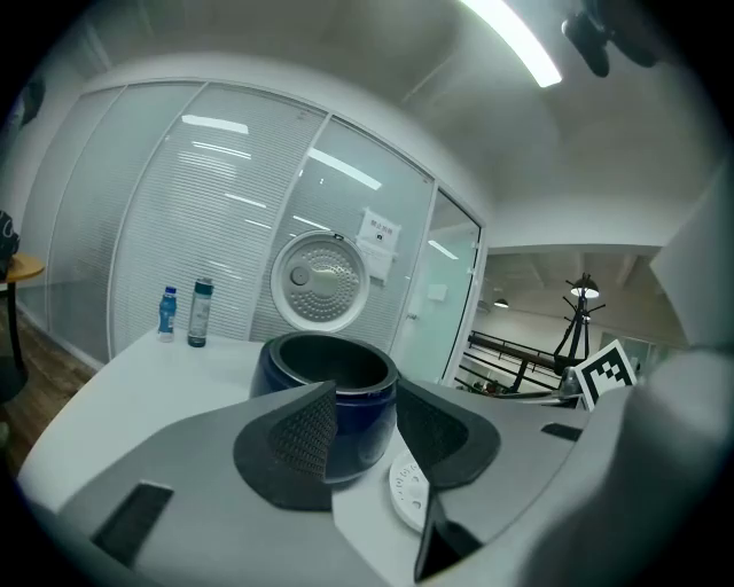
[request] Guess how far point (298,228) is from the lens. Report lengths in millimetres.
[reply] 1015 mm
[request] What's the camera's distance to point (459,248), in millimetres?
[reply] 1810 mm
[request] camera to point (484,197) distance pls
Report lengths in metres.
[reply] 1.797 m
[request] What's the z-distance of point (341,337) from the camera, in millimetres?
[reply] 416 mm
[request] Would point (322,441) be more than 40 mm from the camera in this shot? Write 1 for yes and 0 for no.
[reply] 1
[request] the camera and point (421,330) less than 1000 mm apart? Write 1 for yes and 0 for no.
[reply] 0
